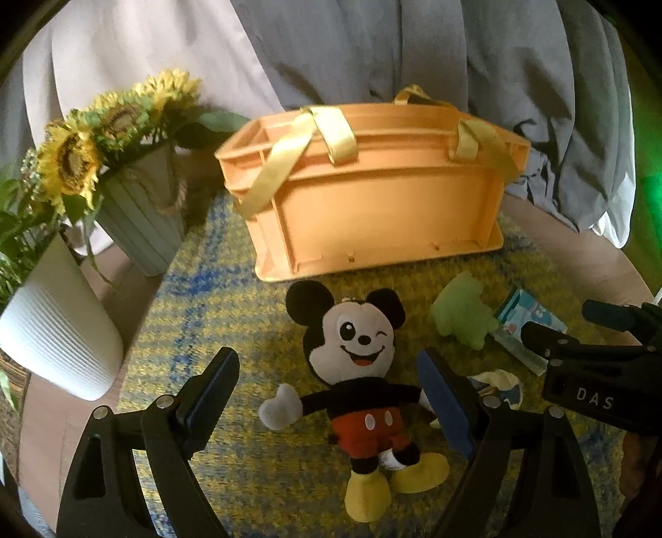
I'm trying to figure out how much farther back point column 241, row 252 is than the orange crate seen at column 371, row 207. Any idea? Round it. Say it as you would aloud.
Nine centimetres.

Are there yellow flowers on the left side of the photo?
Yes, there are.

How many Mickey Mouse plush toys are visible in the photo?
There is one Mickey Mouse plush toy.

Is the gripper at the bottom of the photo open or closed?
It is open.

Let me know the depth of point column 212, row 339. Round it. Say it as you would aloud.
Twenty-two centimetres.

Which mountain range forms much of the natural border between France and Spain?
The Pyrenees.

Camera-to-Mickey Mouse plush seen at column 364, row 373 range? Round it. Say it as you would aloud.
Fourteen centimetres.

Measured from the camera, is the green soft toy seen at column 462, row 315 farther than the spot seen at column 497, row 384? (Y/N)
Y.

